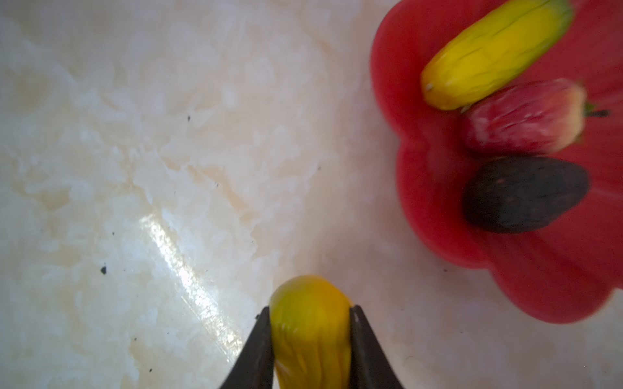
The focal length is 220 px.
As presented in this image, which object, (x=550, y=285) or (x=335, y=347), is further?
(x=550, y=285)

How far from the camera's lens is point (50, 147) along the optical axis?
0.491 feet

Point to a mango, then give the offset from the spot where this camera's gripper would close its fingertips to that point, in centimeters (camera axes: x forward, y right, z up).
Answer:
(308, 296), offset (-1.0, 0.1, 1.4)

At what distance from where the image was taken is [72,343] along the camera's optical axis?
0.144 m

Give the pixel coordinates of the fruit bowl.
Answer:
(421, 135)

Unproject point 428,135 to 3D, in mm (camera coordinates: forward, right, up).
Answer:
(180, 98, 45)

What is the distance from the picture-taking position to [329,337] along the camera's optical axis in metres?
0.077

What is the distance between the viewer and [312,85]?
0.174m

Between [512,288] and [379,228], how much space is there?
0.272 ft

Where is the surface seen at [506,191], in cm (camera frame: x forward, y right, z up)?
(13.2, 11.9, 0.2)

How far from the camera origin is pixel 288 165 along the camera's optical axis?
167 mm

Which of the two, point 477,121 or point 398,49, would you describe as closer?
point 398,49

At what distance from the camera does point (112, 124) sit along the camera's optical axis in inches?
6.10

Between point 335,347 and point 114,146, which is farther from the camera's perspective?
point 114,146

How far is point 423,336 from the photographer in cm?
17.1

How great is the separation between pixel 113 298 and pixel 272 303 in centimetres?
13.6

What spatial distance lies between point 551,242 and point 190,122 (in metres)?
0.280

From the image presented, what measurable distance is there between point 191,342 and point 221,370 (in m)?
0.028

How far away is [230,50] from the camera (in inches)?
6.61
